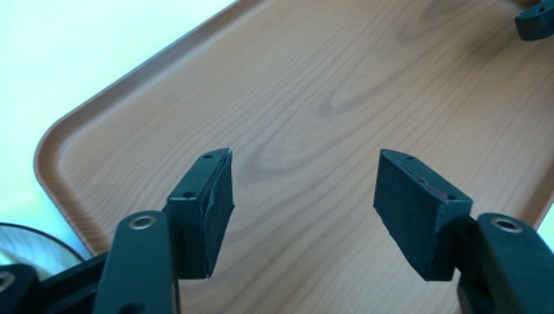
Compute the depth of the spot at pixel column 263, row 238 in camera coordinates. Measure in centimeters. Use a full sentence. -> Seen from the camera, the spot at pixel column 263, row 238 lies at a depth of 17.1 cm.
So is the spot at pixel column 380, row 130 further from the camera than 35 cm, would you say? Return a boolean. -> false
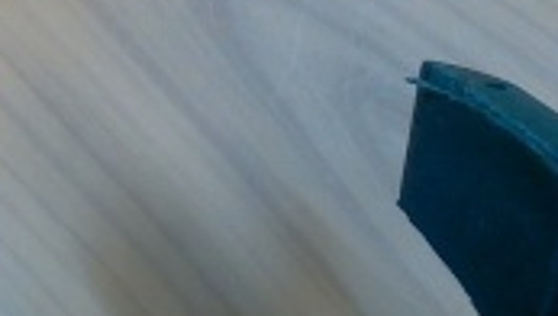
Compute the depth of the spot at pixel column 304, row 8 in camera coordinates. Measure in centimeters. Use a full sentence. -> Seen from the camera, the spot at pixel column 304, row 8 lies at a depth of 14.7 cm.
So is the spot at pixel column 314, row 49 further from the camera than 9 cm, would you say? Return a boolean. -> true
